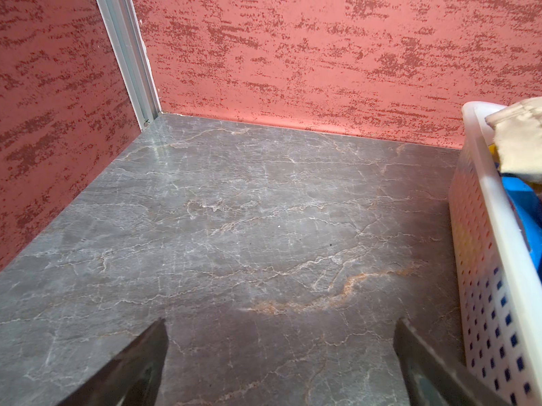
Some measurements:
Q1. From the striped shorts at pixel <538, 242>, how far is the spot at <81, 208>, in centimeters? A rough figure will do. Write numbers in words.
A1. Thirty-eight centimetres.

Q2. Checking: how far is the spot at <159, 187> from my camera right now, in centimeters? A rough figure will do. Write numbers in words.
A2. Twenty-nine centimetres.

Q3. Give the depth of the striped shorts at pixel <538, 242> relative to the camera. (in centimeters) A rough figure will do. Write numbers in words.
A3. Twelve centimetres.

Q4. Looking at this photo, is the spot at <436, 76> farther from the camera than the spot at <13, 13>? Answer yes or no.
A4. Yes.

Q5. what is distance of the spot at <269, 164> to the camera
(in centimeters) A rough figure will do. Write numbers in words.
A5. Thirty-three centimetres.

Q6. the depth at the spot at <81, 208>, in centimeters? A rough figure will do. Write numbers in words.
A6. Twenty-six centimetres.

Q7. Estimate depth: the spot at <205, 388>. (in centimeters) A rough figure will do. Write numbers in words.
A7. Sixteen centimetres.

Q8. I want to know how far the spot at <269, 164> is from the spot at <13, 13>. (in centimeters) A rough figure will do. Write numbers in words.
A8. Thirty centimetres.

